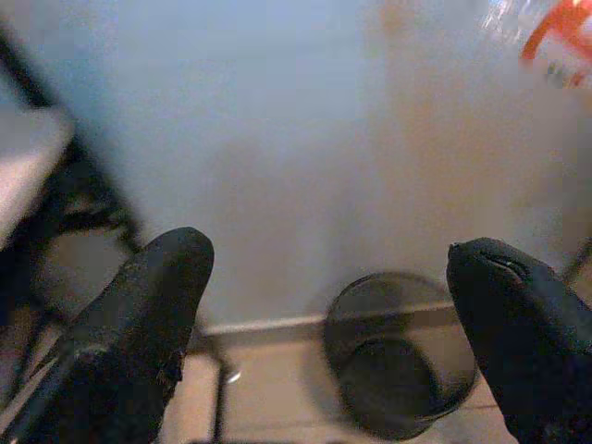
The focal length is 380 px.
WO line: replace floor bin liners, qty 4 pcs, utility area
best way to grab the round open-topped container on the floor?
Pinch the rim from above.

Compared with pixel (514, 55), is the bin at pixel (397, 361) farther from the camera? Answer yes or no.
Yes

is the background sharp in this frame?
No, it's blurry.

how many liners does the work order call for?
It calls for 4 pcs.

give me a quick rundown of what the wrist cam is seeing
Two black gripper fingers reach in from the lower left and right, with a pale wall behind them and a tiled floor below. A dark, round, open-topped container sits on the floor near the wall. There's a pale-topped piece with a dark frame at the left edge, and something clear with red-orange and white markings at the top right.

